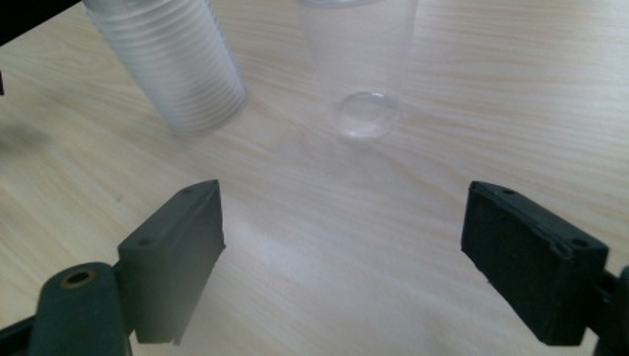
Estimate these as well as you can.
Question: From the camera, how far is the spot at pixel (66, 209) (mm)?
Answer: 223 mm.

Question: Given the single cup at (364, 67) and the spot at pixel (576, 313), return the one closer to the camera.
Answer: The spot at pixel (576, 313).

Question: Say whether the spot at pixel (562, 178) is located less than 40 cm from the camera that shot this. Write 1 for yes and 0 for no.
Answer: 1

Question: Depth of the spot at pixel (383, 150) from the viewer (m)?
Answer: 0.201 m.

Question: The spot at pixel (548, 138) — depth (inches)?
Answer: 7.2 in.

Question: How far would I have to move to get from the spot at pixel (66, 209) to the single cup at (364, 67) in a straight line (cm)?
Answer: 22.2 cm.

